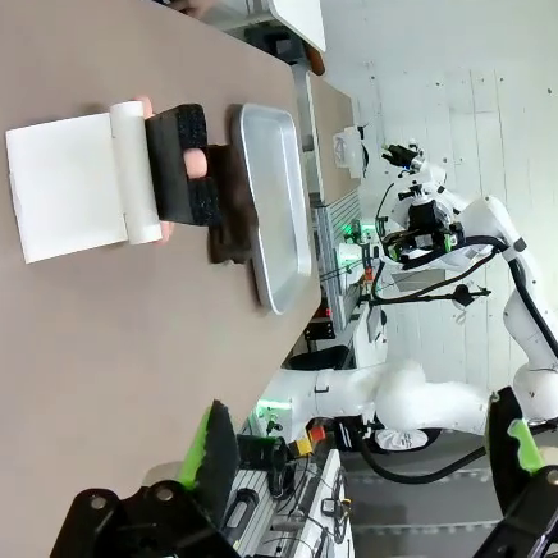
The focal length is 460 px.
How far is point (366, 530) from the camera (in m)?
2.993
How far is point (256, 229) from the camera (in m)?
0.719
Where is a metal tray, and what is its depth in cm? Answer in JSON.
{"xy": [264, 135], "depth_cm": 84.7}
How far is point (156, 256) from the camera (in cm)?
48.8
